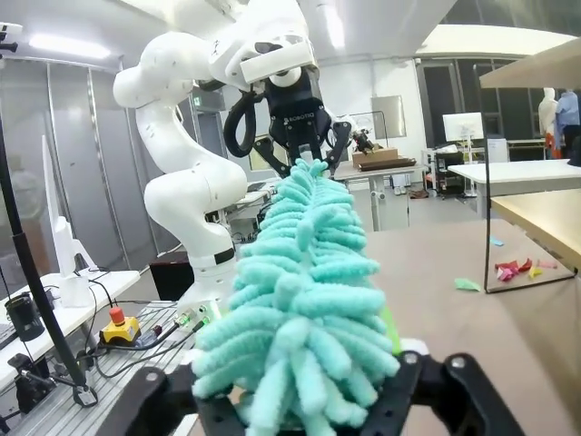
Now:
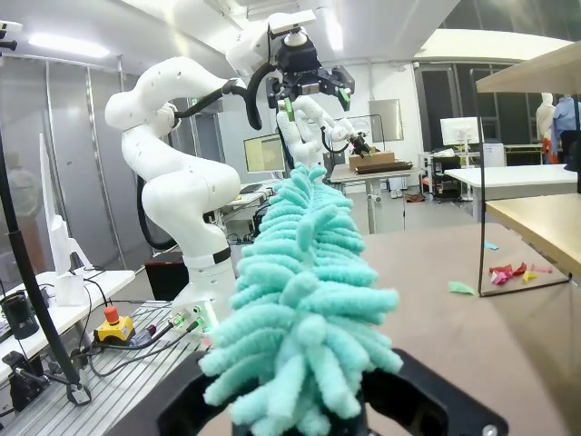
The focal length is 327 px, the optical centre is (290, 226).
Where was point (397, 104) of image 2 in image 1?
[399, 101]
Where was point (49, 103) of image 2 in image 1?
[51, 104]
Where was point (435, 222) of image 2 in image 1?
[439, 218]
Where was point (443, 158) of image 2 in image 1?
[446, 154]
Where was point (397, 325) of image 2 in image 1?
[402, 323]
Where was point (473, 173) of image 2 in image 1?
[476, 169]
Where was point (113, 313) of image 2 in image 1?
[119, 314]
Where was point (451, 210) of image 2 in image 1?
[455, 206]
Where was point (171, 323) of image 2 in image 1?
[176, 323]
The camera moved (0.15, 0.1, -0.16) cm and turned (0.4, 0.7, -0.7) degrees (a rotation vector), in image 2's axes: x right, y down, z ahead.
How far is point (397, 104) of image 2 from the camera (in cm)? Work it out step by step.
Match in image 1: (399, 101)
Lens distortion: too large to triangulate
Estimated depth ≈ 618.0 cm
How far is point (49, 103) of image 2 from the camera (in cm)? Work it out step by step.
Match in image 1: (51, 104)
Lens distortion: too large to triangulate
Estimated depth ≈ 287.4 cm
